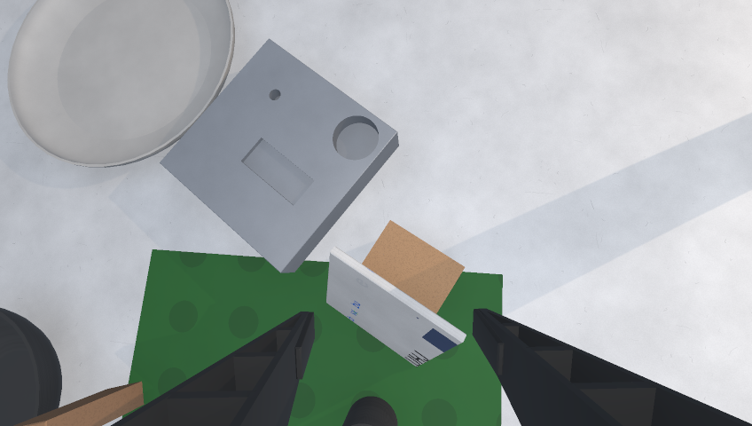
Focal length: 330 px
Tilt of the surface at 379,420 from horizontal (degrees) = 90
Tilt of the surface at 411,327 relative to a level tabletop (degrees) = 63
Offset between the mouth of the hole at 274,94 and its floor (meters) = 0.011
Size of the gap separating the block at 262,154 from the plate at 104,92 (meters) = 0.011
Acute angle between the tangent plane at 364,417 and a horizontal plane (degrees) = 90
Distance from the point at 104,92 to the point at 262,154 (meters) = 0.213
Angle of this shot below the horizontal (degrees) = 79
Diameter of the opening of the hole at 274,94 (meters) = 0.011
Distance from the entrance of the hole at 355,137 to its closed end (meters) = 0.014
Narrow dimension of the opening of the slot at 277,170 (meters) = 0.027
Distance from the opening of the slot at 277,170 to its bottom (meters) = 0.004
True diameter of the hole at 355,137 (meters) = 0.040
